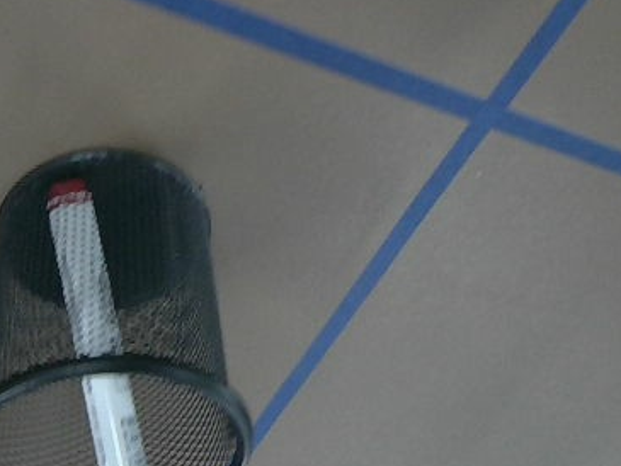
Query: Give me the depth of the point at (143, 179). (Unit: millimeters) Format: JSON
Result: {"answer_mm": 277}
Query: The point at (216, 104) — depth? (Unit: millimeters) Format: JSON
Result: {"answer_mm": 286}
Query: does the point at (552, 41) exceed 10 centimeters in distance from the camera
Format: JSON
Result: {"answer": true}
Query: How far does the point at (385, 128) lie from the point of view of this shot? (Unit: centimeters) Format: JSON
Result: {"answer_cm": 31.0}
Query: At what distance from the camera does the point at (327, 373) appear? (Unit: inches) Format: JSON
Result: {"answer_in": 16.2}
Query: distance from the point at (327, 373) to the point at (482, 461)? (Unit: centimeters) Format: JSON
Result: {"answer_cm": 15.1}
